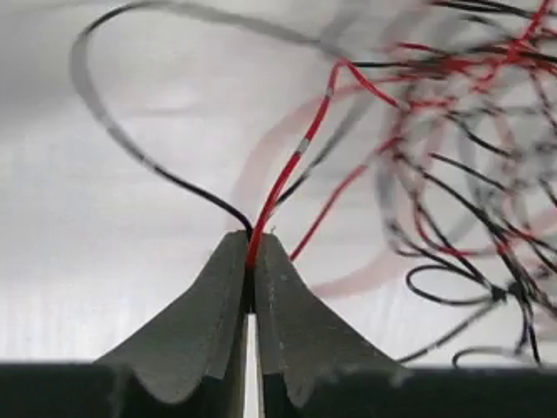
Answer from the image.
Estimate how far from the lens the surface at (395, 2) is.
Its depth is about 201 millimeters.
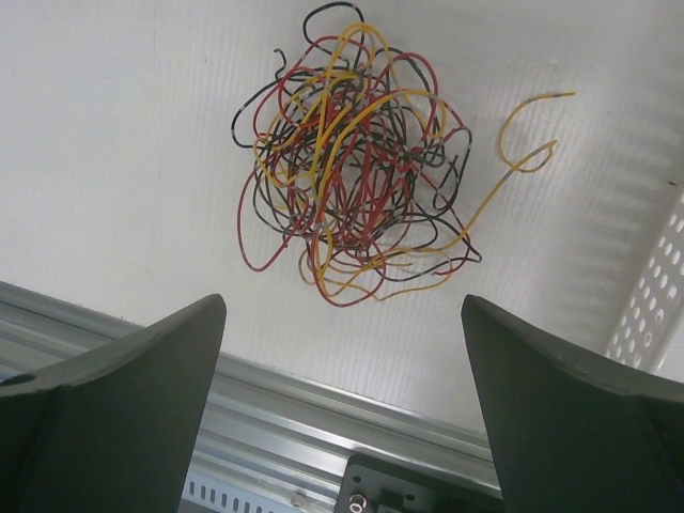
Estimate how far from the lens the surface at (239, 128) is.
Its depth is about 249 millimeters.
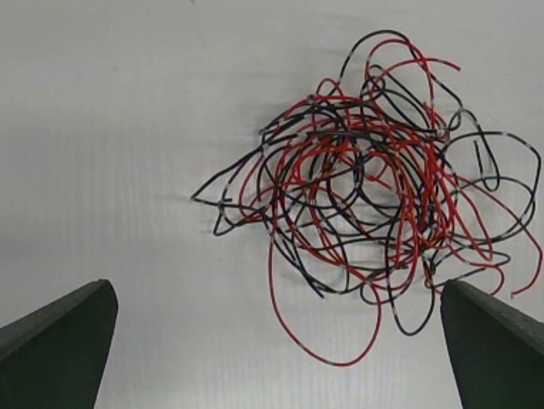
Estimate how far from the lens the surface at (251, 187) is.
Its depth is about 272 millimeters.
